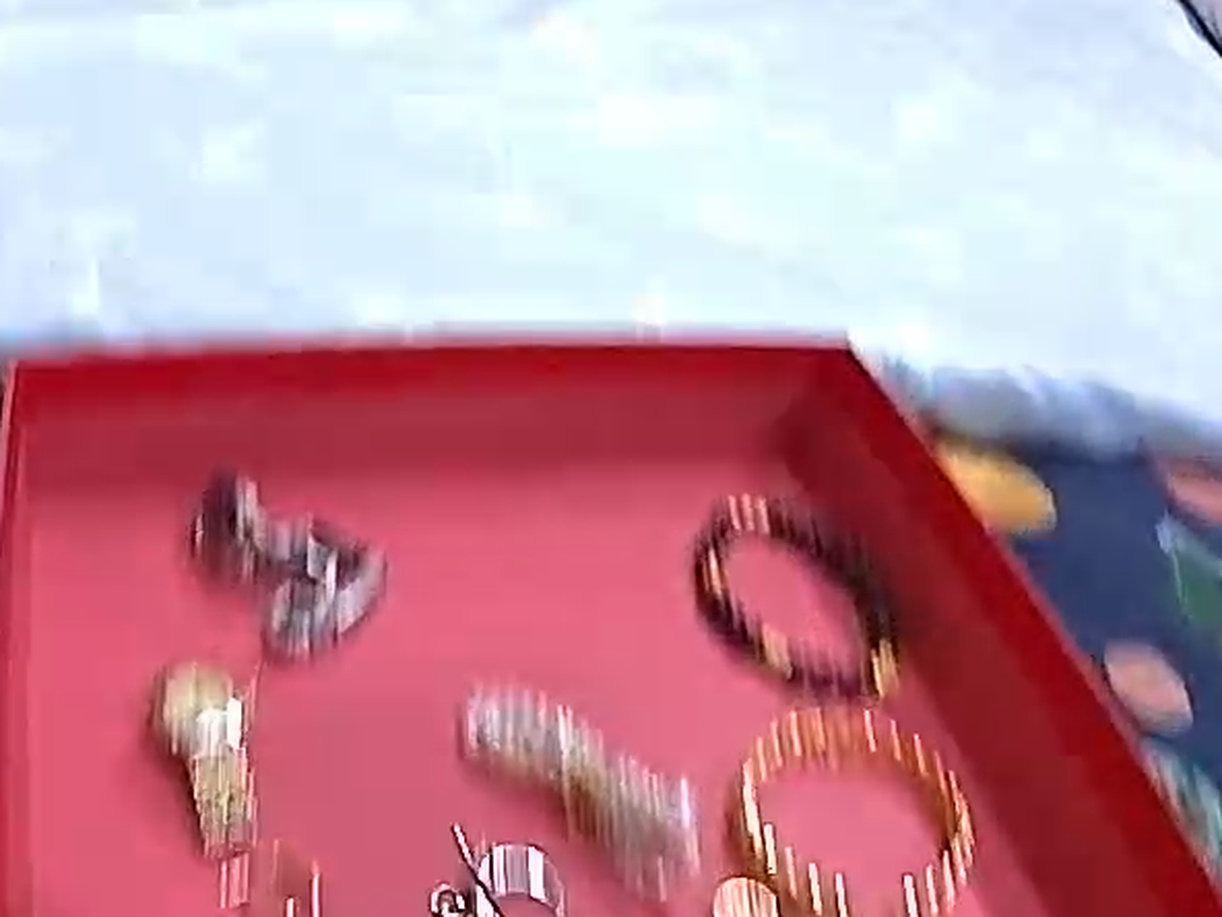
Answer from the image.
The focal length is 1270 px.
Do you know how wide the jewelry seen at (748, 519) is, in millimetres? Roughly 66 millimetres.
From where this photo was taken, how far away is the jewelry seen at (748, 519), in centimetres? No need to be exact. It's 36 centimetres away.
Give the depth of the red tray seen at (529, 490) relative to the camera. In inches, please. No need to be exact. Somewhere near 14 inches.
